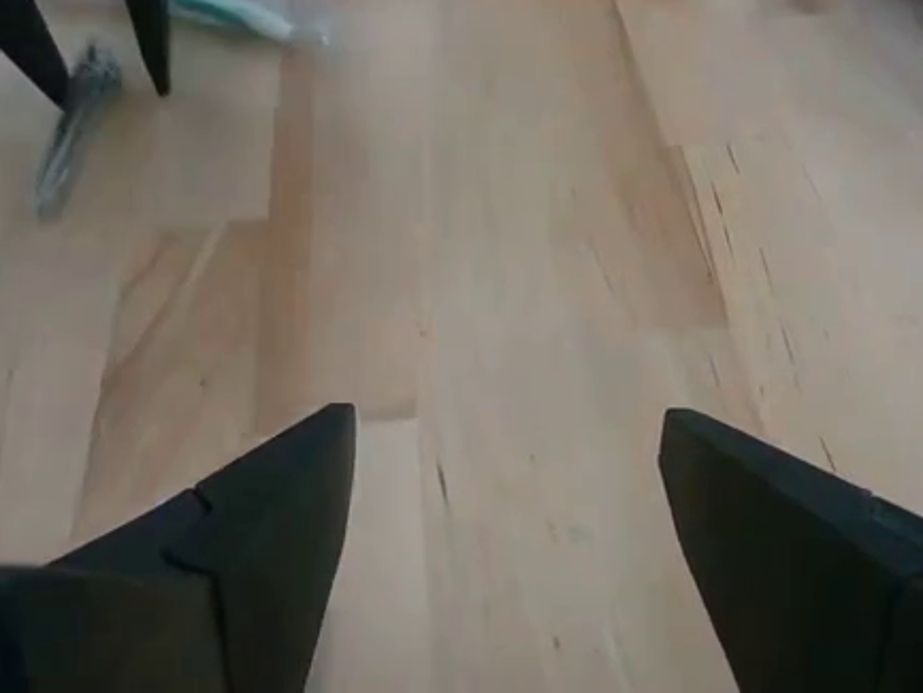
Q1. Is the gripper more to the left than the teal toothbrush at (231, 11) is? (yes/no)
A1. No.

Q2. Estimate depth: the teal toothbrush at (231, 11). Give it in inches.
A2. ~11.1 inches.

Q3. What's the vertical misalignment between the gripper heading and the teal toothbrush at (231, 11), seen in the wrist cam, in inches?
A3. 2.8 inches up.

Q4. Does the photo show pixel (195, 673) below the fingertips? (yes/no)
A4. Yes.

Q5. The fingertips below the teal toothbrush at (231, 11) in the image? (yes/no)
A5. Yes.

